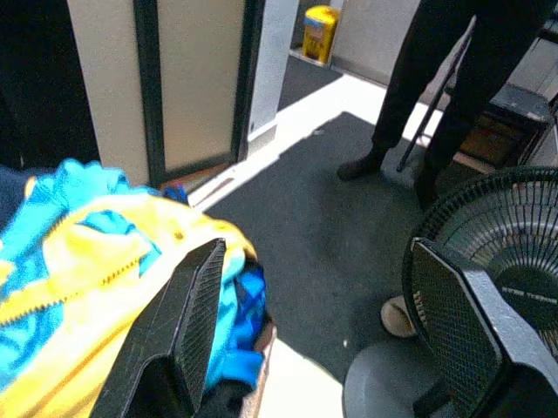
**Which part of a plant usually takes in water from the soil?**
The roots

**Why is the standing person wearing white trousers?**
They aren't; the trousers are dark.

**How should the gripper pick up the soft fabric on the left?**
Pinch a loose fold gently and lift slowly, keeping the zip clear of the jaws so it doesn't snag.

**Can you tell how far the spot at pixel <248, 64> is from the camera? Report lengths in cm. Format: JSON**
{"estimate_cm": 98.3}

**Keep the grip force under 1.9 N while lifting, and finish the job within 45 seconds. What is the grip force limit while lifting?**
The grip force must stay under 1.9 N.

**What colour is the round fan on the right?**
The fan is black.

